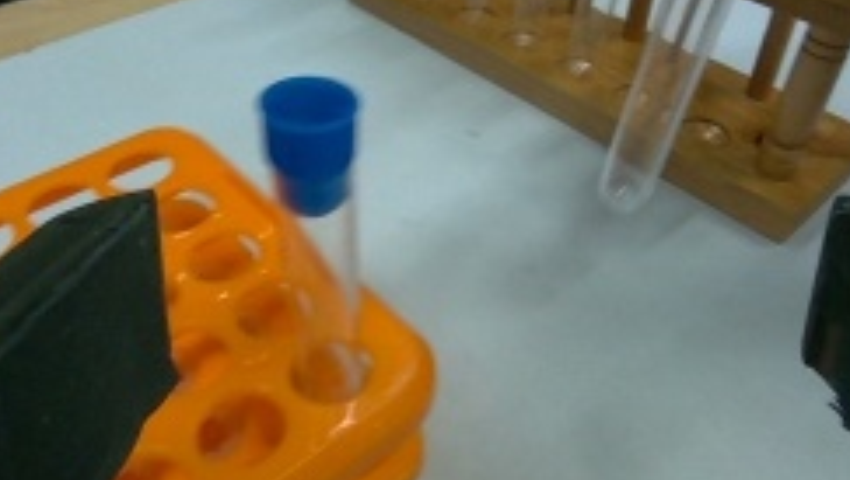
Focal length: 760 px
Q1. What is the true length of the blue cap @ (309, 106), not its size in pixels (inches)? Return JSON.
A1. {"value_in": 0.9}

Q2. Am I right that the blue cap @ (309, 106) is wider than 1 inch? Return JSON.
A2. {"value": false}

